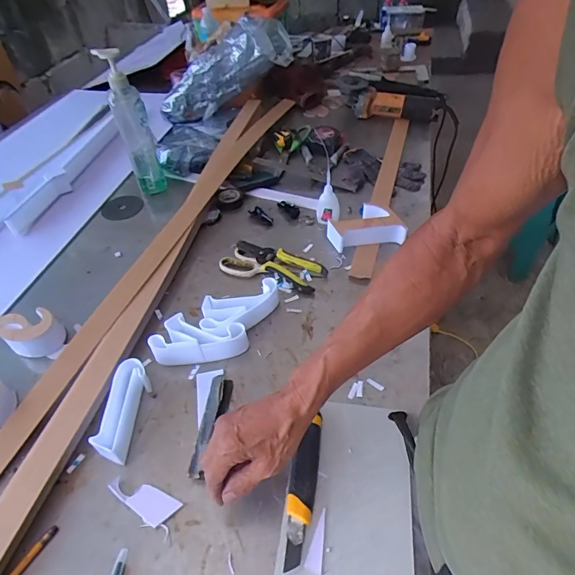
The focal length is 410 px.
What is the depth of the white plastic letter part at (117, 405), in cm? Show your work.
Edges: (142, 364), (103, 457)
Actual span across the line of sight ≈ 13.2 cm
Span in pixels = √((142 − 103)² + (457 − 364)²) = 101 px
Depth = focal length × actual span / span in pixels = 410 × 13.2 / 101 = 53.6 cm
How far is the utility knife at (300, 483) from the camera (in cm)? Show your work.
Edges: (315, 417), (291, 570)
Actual span across the line of sight ≈ 17.5 cm
Span in pixels = √((315 − 291)² + (570 − 417)²) = 155 px
Depth = focal length × actual span / span in pixels = 410 × 17.5 / 155 = 46.3 cm
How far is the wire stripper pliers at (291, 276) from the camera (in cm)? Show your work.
Edges: (236, 243), (314, 291)
Actual span across the line of sight ≈ 16.3 cm
Span in pixels = √((314 − 236)² + (291 − 243)²) = 92 px
Depth = focal length × actual span / span in pixels = 410 × 16.3 / 92 = 72.6 cm
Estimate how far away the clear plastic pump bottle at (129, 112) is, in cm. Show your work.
Edges: (106, 48), (158, 193)
Actual span across the line of sight ≈ 31.7 cm
Span in pixels = √((158 − 106)² + (193 − 48)²) = 154 px
Depth = focal length × actual span / span in pixels = 410 × 31.7 / 154 = 84.4 cm
